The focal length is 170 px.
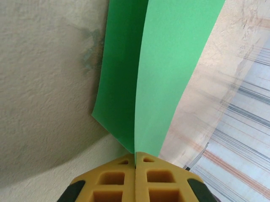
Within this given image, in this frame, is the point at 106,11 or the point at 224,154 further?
the point at 224,154

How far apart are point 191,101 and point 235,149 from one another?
56.2 cm

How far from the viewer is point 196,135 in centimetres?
35.8

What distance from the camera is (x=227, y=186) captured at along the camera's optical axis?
66.5cm

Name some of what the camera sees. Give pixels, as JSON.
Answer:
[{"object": "paper", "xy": [169, 75]}]

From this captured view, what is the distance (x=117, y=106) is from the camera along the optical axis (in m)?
0.076

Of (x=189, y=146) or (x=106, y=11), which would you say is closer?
(x=106, y=11)

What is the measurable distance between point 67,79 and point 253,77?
66.3 centimetres

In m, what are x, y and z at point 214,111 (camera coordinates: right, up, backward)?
(0.201, -0.029, -0.403)

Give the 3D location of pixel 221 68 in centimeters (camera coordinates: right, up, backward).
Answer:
(13.2, 4.7, -24.5)

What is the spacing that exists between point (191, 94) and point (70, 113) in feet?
0.495

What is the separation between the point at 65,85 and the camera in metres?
0.065

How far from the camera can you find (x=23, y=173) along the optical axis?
0.232ft

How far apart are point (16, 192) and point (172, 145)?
0.666 ft

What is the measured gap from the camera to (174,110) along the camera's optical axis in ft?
0.538

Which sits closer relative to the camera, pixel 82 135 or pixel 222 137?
pixel 82 135

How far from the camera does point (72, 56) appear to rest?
6.2 centimetres

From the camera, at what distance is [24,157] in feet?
0.221
